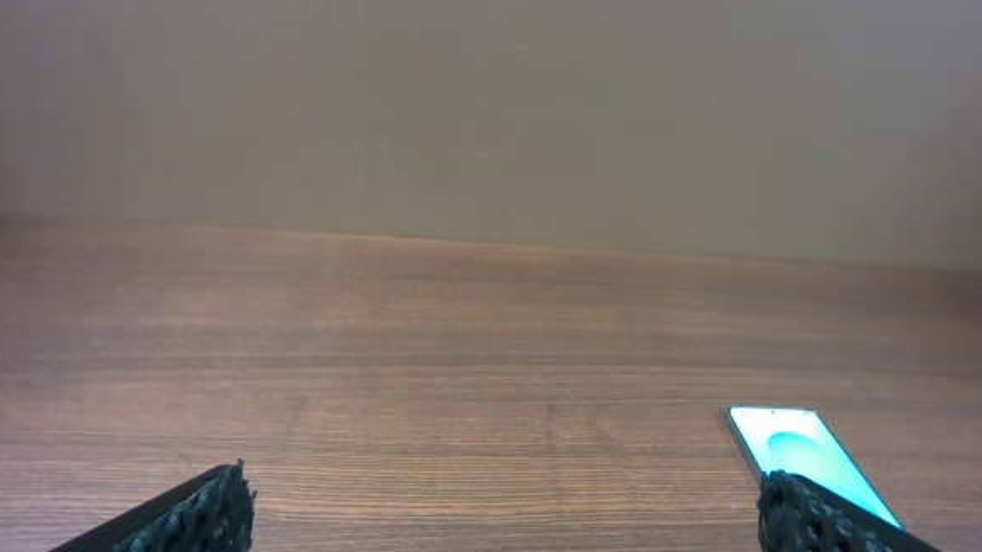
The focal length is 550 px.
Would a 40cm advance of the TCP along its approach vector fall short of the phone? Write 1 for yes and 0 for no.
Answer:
0
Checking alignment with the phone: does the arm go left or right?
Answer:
right
